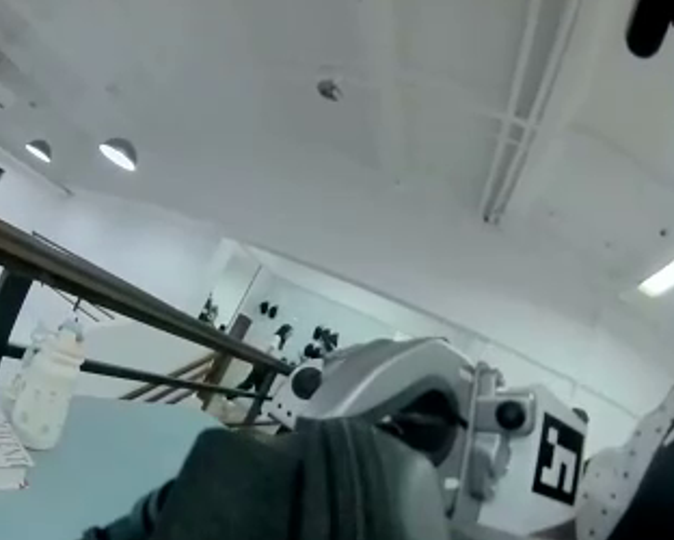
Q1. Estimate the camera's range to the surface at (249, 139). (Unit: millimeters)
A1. 4775 millimeters

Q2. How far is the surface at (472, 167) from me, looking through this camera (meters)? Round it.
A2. 3.49 meters

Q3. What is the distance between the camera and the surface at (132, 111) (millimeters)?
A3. 4708 millimeters

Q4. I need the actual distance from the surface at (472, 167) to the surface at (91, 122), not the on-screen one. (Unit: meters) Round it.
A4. 6.12 meters

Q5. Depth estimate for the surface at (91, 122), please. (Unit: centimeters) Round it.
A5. 504 centimeters

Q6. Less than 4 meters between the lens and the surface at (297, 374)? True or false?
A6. true

